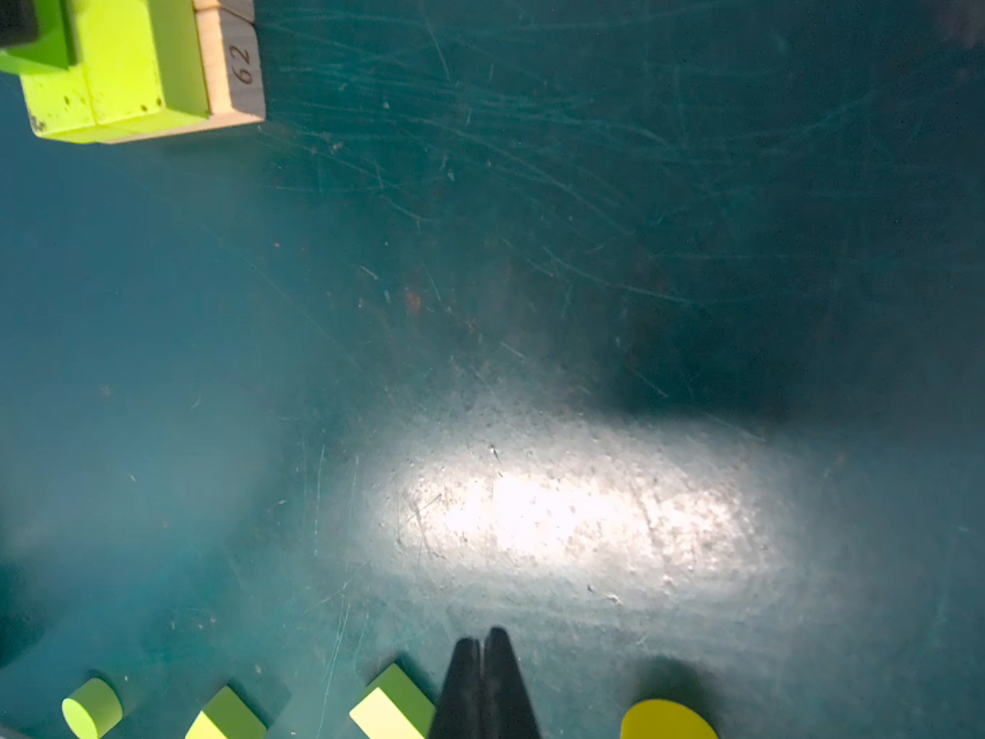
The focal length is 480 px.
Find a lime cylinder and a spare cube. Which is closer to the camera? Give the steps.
Lime cylinder: at (90, 709), depth ≈ 27.7 cm
Spare cube: at (226, 732), depth ≈ 22.7 cm
Depths: 22.7 < 27.7
Closer to the camera: spare cube
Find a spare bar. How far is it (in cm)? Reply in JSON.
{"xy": [390, 721], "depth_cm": 18.3}
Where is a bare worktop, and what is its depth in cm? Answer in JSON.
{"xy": [594, 293], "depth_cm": 12.8}
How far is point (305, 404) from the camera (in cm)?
17.5
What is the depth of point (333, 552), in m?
0.19
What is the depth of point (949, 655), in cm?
11.8
